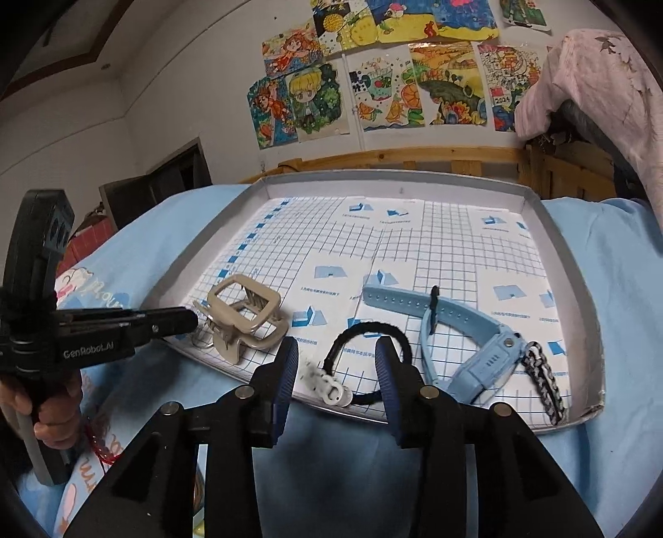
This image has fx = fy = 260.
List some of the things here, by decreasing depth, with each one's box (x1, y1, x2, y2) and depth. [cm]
1. colorful children's drawing: [247, 77, 298, 149], 102.4 cm
2. colorful children's drawing: [286, 62, 349, 142], 90.2 cm
3. colorful children's drawing: [348, 46, 425, 131], 78.4 cm
4. black hair tie: [323, 322, 413, 406], 16.4 cm
5. small white charm: [300, 360, 352, 407], 12.0 cm
6. light blue watch: [363, 285, 527, 404], 9.4 cm

